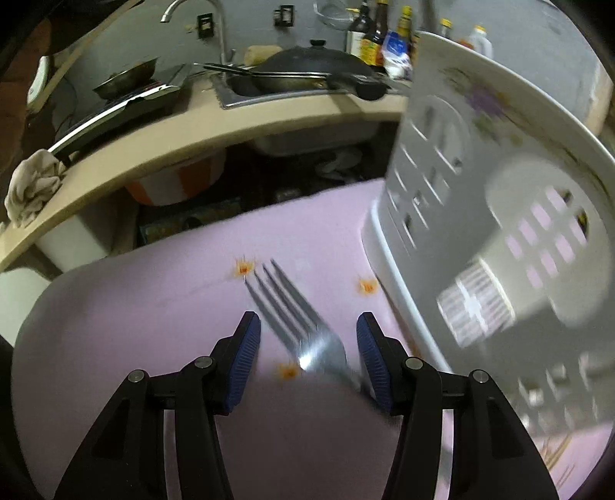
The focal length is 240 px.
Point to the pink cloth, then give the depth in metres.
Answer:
[153,307], 0.107 metres

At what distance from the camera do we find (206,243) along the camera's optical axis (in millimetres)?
132

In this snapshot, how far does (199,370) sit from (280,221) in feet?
0.32

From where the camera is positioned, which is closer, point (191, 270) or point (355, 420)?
point (355, 420)

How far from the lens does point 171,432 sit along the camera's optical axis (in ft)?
0.25

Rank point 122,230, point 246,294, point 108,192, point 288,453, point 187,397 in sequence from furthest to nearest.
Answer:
1. point 122,230
2. point 108,192
3. point 246,294
4. point 288,453
5. point 187,397

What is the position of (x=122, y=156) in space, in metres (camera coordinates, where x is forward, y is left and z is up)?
(0.205, 0.224, 0.123)

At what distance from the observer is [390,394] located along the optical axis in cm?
6.5

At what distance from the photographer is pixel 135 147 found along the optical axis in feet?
0.70

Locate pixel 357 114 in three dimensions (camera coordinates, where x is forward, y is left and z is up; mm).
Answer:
(257, -67, 182)

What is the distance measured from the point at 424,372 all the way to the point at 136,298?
0.14 metres

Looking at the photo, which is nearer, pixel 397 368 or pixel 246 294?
pixel 397 368

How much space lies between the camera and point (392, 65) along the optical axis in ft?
1.44

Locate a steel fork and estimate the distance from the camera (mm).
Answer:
[296, 307], 113 mm

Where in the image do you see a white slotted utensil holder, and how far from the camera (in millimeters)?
[480, 215], 67 millimeters

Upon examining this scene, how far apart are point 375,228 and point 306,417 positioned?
0.345 feet

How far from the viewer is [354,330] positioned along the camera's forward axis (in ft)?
0.36

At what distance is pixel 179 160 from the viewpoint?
0.700ft

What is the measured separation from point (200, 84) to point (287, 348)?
529 millimetres

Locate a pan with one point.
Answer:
(127,77)

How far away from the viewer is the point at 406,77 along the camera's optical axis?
44.4 cm
